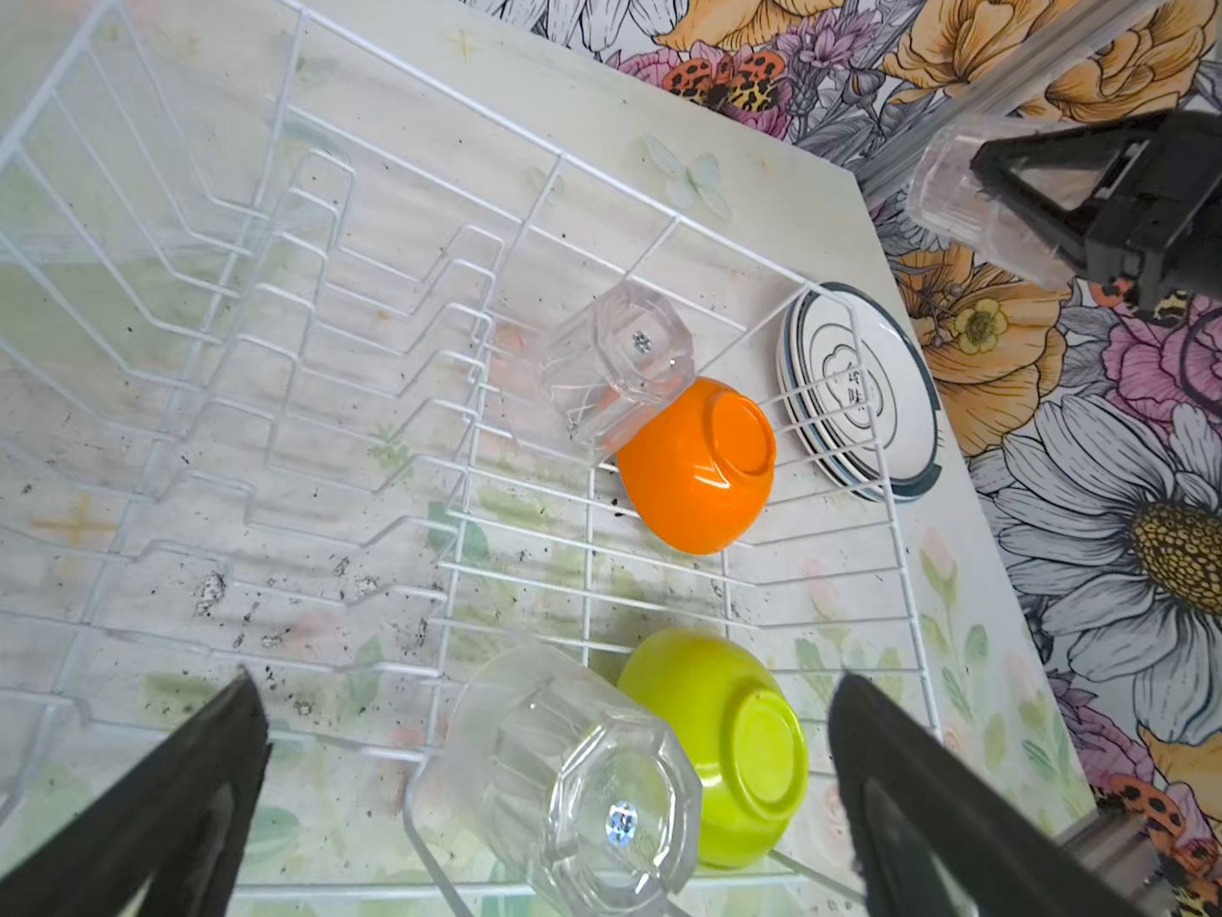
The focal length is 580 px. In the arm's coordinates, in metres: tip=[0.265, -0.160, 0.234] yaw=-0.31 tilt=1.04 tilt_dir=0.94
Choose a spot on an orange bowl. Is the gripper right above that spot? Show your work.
Orange bowl: pixel (700, 456)
Where the gripper would land: (313, 721)
Error right in the picture ≈ 0.183 m
Error up in the picture ≈ 0.127 m
Picture right, in the arm's axes = (cos(yaw), sin(yaw)) = (cos(-0.31), sin(-0.31)) = (0.952, -0.305)
Picture up, in the arm's axes = (-sin(yaw), cos(yaw)) = (0.305, 0.952)
Move = error right × picture right + error up × picture up = 0.183 × (0.952, -0.305) + 0.127 × (0.305, 0.952) = (0.213, 0.065) m
New position = tip + move = (0.265, -0.160) + (0.213, 0.065) = (0.478, -0.095) m
Distance to move = √(0.213² + 0.065²) = 0.223 m
Lined up (within 0.02 m)? 0.223 ≥ 0.02, so no
